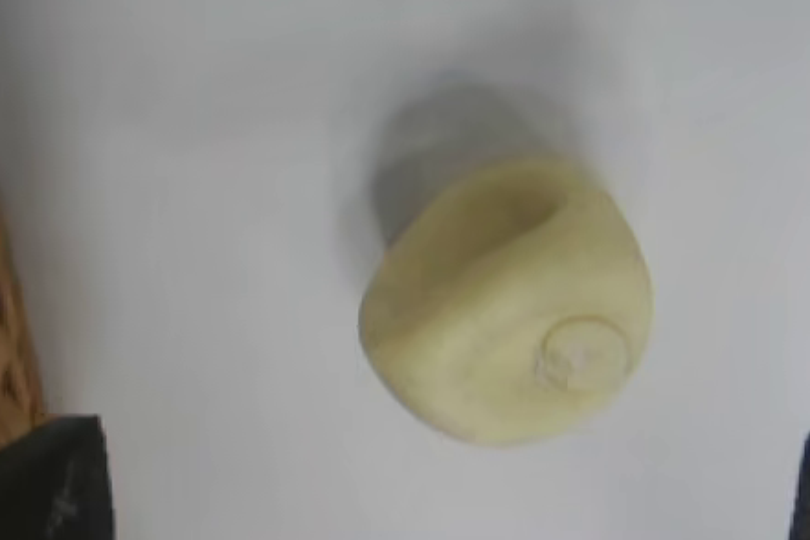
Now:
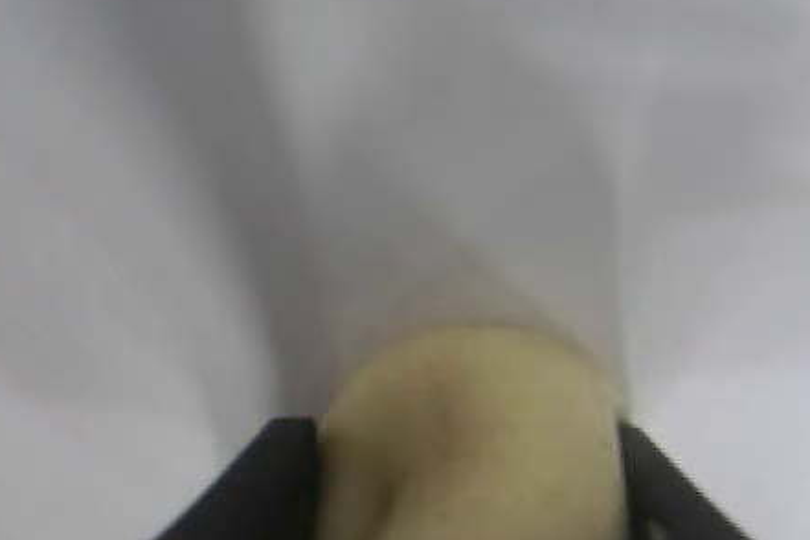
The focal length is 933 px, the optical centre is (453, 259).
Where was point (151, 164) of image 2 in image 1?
[310, 60]
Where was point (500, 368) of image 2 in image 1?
[508, 176]
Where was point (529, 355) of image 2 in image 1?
[524, 175]
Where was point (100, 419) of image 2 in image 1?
[253, 228]
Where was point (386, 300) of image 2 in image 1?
[440, 151]
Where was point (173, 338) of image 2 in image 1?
[307, 173]
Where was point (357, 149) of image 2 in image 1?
[432, 55]
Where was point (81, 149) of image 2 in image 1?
[271, 49]
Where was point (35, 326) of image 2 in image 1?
[223, 162]
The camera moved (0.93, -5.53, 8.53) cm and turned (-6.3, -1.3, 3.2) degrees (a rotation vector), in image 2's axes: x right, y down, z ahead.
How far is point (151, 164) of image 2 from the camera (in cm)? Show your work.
Same point in image 1: (310, 60)
Lens distortion: small
With the camera's turn undone = (310, 60) rotated by (6.3, 1.3, -3.2) degrees = (314, -41)
Parallax in y = -41 - 164 = -205 px
Pixels from centre = -41 - 259 = -300 px
Depth = (focal length × move down - pixels from centre × move ahead) / parallax = (933 × (-5.53) - (-300) × 8.53) / (-205) = (-5159.49 - (-2559)) / (-205) = -2600.49 / (-205) = 12.7 cm
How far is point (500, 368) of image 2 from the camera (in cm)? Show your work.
Same point in image 1: (508, 176)
Lens distortion: small
With the camera's turn undone = (508, 176) rotated by (6.3, 1.3, -3.2) degrees = (523, 67)
Parallax in y = 67 - 368 = -301 px
Pixels from centre = 67 - 259 = -192 px
Depth = (focal length × move down - pixels from centre × move ahead) / parallax = (933 × (-5.53) - (-192) × 8.53) / (-301) = (-5159.49 - (-1637.76)) / (-301) = -3521.73 / (-301) = 11.7 cm
